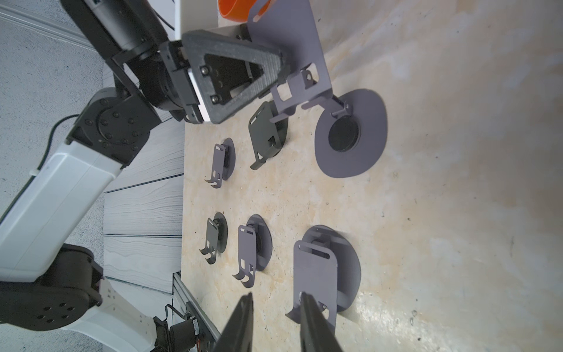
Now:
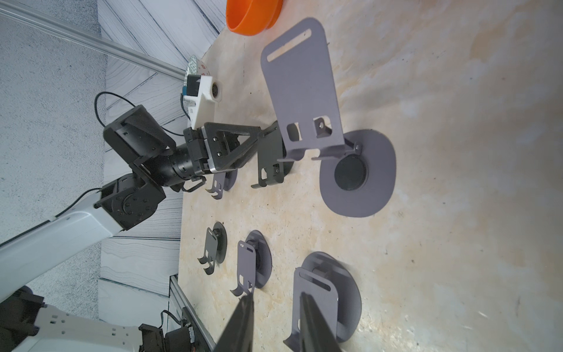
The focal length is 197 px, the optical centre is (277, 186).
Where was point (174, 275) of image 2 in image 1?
[177, 273]
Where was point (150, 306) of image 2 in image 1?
[154, 303]
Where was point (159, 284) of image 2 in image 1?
[162, 281]
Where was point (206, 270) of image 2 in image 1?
[208, 260]
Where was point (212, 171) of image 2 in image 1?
moved
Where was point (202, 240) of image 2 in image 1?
[203, 233]
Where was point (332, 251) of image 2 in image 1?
[331, 222]
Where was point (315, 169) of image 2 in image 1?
[311, 144]
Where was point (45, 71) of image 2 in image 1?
[42, 72]
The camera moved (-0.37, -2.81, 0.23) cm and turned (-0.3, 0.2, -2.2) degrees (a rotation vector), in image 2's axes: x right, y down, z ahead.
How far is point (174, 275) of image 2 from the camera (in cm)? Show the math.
Same point in image 1: (177, 273)
Lens distortion: small, but non-square pixels can throw off triangulation
Depth by eye ≈ 73.6 cm
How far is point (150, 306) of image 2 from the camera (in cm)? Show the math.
Same point in image 1: (154, 303)
Lens distortion: small, but non-square pixels can throw off triangulation
Depth by eye ≈ 70.1 cm
